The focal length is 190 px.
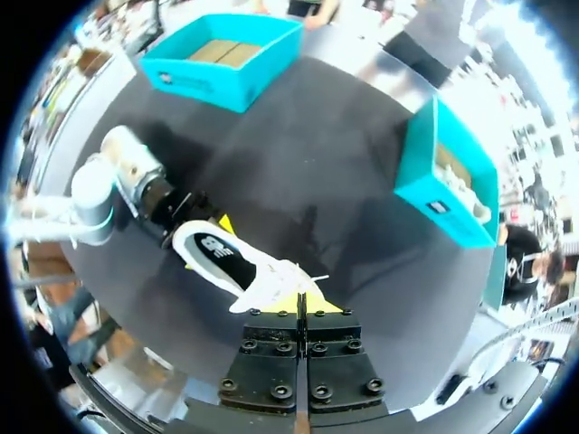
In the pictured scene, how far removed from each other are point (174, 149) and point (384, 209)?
52.0 cm

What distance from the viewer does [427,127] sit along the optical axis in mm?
351

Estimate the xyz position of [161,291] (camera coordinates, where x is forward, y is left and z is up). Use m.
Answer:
(0.313, 0.309, -0.152)

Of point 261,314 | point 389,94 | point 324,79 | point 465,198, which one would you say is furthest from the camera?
point 389,94

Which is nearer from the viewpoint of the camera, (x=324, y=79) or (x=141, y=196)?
(x=141, y=196)

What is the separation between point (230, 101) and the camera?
1.147 feet

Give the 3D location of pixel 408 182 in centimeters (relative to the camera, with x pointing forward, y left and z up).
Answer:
(37.4, -23.8, 9.0)

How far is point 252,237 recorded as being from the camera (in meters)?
0.363

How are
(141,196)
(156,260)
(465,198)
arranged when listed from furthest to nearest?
(465,198) → (156,260) → (141,196)

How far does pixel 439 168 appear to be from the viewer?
46.4 cm

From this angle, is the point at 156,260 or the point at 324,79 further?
the point at 324,79

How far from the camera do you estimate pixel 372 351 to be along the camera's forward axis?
381 millimetres

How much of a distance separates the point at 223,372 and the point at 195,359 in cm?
7.1

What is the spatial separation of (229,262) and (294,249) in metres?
0.130

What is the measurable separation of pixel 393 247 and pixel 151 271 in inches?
22.07

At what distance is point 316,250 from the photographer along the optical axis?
15.06 inches

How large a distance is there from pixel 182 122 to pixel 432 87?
1013mm

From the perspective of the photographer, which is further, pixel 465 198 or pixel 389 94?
pixel 389 94

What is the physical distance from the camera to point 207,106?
37.2 centimetres

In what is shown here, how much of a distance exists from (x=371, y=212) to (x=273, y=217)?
8.56 inches

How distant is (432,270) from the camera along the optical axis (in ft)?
1.424

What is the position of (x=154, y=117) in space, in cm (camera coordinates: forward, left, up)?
(34.3, 40.8, 29.0)

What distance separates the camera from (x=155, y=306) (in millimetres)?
303
